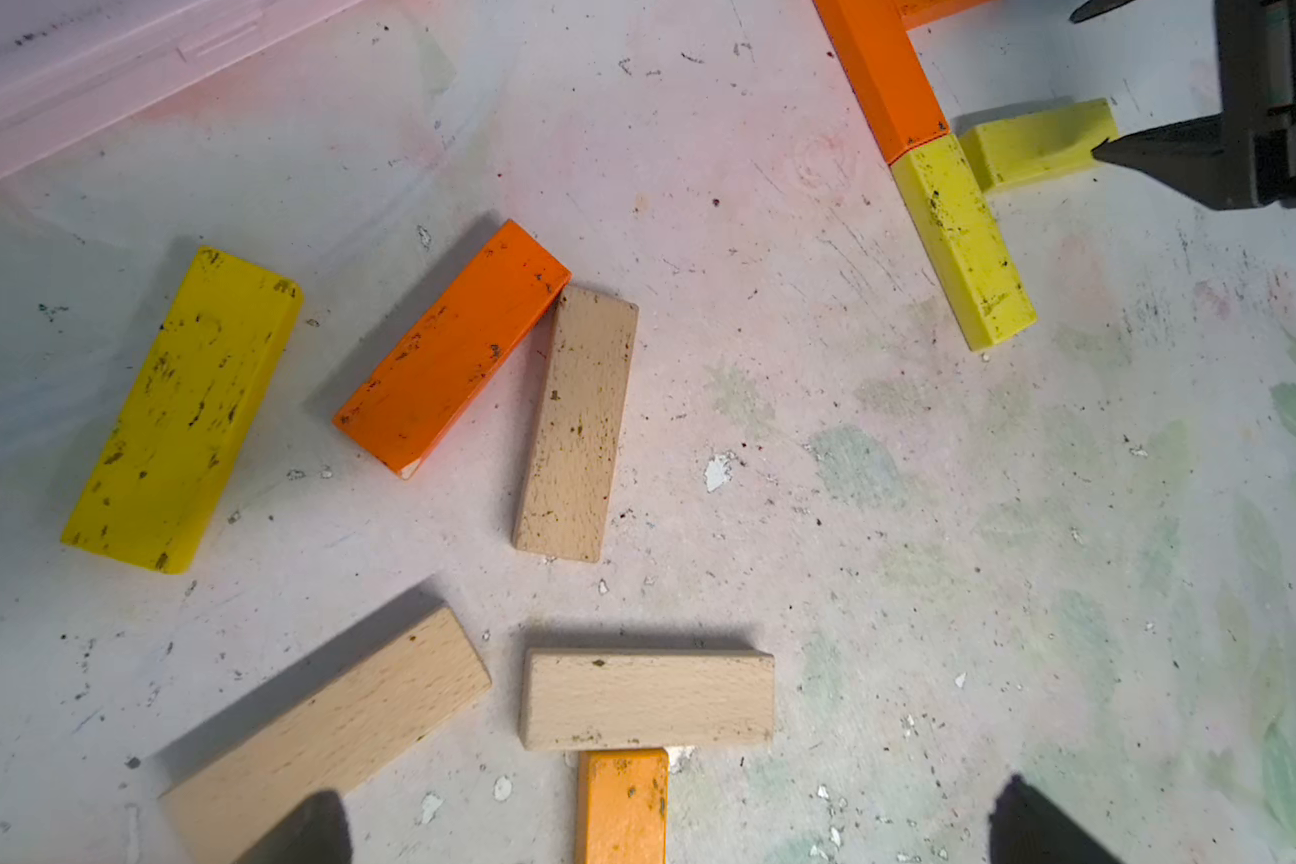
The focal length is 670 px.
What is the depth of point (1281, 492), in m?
0.365
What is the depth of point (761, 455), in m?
0.269
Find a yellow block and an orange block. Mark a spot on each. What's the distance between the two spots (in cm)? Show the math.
Yellow block: at (140, 518), depth ~ 19.1 cm
Orange block: at (400, 414), depth ~ 21.7 cm
Gap across the image ~ 6.9 cm
Depth gap = 21.7 - 19.1 = 2.6 cm
Straight-line distance = sqrt(gap across the image**2 + depth gap**2) = sqrt(6.9**2 + 2.6**2) = 7.4 cm
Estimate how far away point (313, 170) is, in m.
0.230
